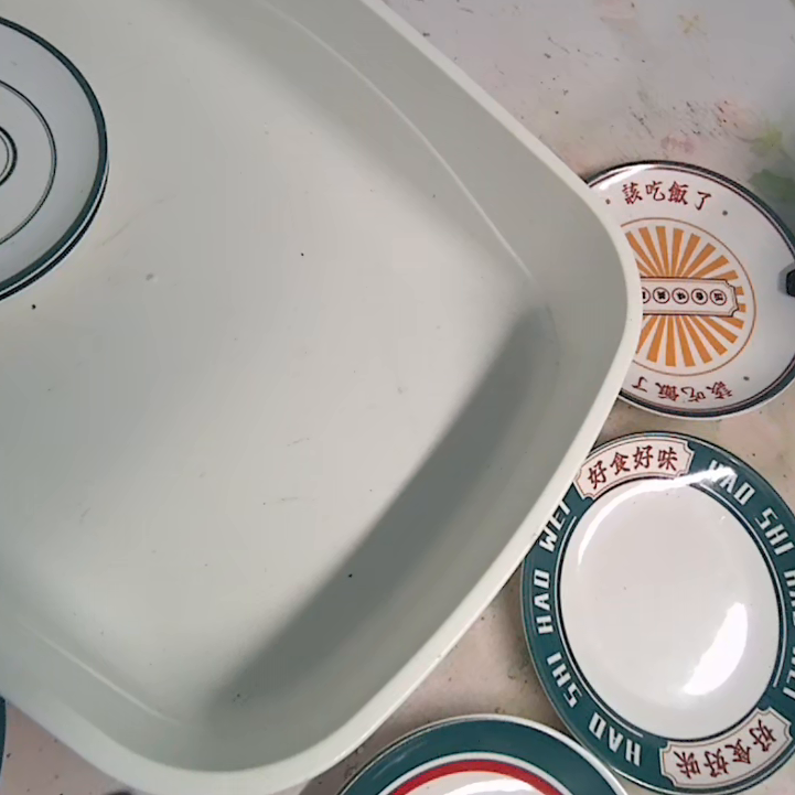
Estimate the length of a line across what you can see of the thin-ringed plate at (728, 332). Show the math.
Physical size ≈ 17.5 cm
Edges: (689, 166), (729, 415)
Size in pixels = √((729 - 689)² + (415 - 166)²) = 252 px
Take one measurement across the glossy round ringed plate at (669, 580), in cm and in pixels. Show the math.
Physical size ≈ 17.7 cm
Edges: (598, 757), (766, 479)
Size in pixels = √((766 - 598)² + (757 - 479)²) = 325 px
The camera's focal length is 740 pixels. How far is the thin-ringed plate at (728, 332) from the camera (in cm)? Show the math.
Distance from the camera = focal length · physical size / size in pixels = 740 · 17.5 / 252 = 51.4 cm
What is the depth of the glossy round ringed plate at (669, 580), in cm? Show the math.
Distance from the camera = focal length · physical size / size in pixels = 740 · 17.7 / 325 = 40.3 cm
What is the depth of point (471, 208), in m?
0.434
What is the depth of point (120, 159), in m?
0.420
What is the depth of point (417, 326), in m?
0.432
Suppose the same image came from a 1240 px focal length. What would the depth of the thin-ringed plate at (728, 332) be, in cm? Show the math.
Distance from the camera = focal length · physical size / size in pixels = 1240 · 17.5 / 252 = 86.1 cm
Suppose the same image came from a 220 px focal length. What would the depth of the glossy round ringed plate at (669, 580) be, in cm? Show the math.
Distance from the camera = focal length · physical size / size in pixels = 220 · 17.7 / 325 = 12.0 cm
